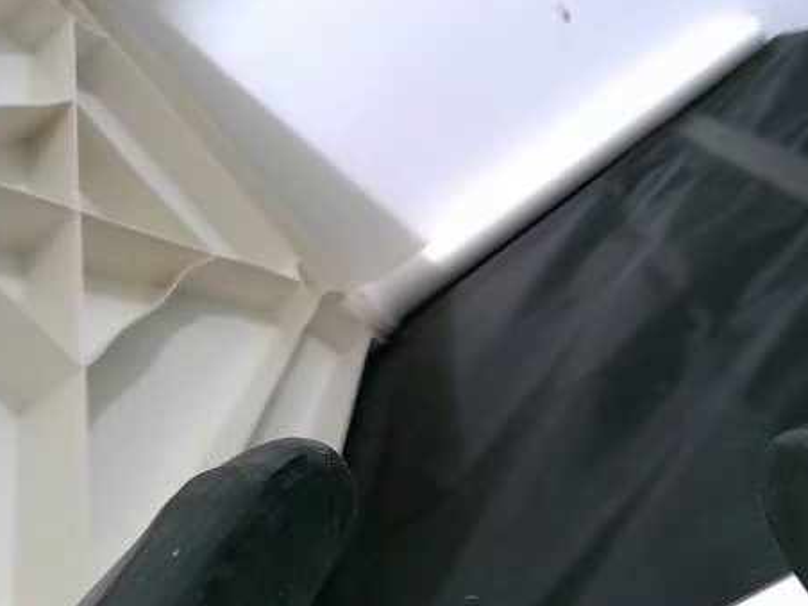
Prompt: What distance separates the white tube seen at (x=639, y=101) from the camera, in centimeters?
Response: 57.7 cm

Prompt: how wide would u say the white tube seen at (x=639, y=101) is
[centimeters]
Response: 5.1 cm

